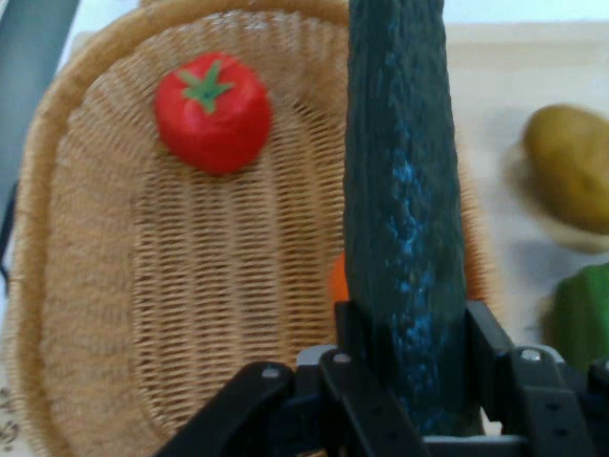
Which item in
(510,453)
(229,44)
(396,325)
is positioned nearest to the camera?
(510,453)

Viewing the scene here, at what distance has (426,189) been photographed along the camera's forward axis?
0.162m

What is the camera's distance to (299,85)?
0.469 m

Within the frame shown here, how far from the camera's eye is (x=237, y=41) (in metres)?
0.463

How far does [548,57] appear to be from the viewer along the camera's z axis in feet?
1.591

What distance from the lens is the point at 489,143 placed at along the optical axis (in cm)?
45.1

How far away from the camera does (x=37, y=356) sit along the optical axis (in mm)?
350

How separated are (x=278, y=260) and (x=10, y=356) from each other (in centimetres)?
16.7

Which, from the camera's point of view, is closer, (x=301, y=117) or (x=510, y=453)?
(x=510, y=453)

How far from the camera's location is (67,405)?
1.144ft

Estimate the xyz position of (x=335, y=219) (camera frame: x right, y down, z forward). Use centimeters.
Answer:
(2.1, -0.6, 42.6)

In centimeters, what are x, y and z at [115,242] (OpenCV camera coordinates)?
(-12.5, 0.9, 41.7)

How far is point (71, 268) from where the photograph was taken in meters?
0.392

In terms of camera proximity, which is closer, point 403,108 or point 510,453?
point 510,453

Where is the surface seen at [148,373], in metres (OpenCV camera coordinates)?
(-0.095, 0.088, 0.383)

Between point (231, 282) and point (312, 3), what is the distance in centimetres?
19.7

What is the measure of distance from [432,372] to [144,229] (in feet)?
1.019

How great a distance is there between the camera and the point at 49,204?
0.394 meters

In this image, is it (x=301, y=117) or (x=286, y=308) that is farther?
(x=301, y=117)

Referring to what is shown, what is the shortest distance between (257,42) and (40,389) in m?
0.275

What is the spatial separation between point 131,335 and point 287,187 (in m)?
0.144

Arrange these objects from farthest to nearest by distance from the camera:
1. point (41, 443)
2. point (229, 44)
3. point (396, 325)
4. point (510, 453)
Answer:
point (229, 44) → point (41, 443) → point (396, 325) → point (510, 453)

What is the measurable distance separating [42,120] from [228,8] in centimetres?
14.8
